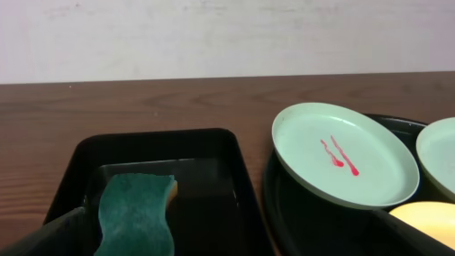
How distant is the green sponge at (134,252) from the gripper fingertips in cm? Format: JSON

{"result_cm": 17.8}

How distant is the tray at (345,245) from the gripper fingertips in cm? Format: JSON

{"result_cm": 23.4}

